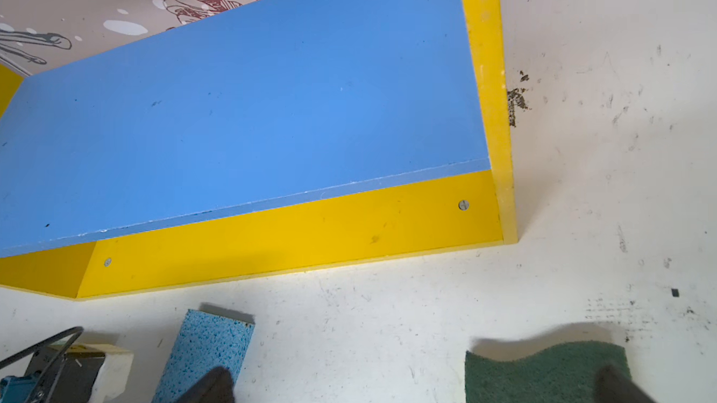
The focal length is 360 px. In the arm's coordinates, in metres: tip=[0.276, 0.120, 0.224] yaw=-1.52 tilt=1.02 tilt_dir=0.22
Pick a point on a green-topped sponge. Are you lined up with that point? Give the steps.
Green-topped sponge: pixel (531, 395)
Going straight down, the gripper lands at: (485, 394)
Offset right in the picture ≈ 0.031 m
Offset up in the picture ≈ -0.002 m
Picture right, in the arm's axes = (cos(yaw), sin(yaw)) = (cos(-1.52), sin(-1.52)) = (0.051, -0.999)
Picture up, in the arm's axes = (-sin(yaw), cos(yaw)) = (0.999, 0.051)
Move = offset right × picture right + offset up × picture up = 0.031 × (0.051, -0.999) + (-0.002) × (0.999, 0.051) = (0.000, -0.031) m
Goal = tip + move = (0.276, 0.120) + (0.000, -0.031) = (0.276, 0.089) m
Distance to move = √(0.000² + (-0.031)²) = 0.031 m
Lined up (within 0.02 m)? 0.031 ≥ 0.02, so no
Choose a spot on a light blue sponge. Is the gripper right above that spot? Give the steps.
Light blue sponge: pixel (212, 341)
Going straight down, the gripper lands at: (485, 394)
Offset right in the picture ≈ -0.255 m
Offset up in the picture ≈ 0.045 m
Picture right, in the arm's axes = (cos(yaw), sin(yaw)) = (cos(-1.52), sin(-1.52)) = (0.051, -0.999)
Picture up, in the arm's axes = (-sin(yaw), cos(yaw)) = (0.999, 0.051)
Move = offset right × picture right + offset up × picture up = -0.255 × (0.051, -0.999) + 0.045 × (0.999, 0.051) = (0.032, 0.257) m
Goal = tip + move = (0.276, 0.120) + (0.032, 0.257) = (0.308, 0.377) m
Distance to move = √(0.032² + 0.257²) = 0.259 m
Lined up (within 0.02 m)? 0.259 ≥ 0.02, so no
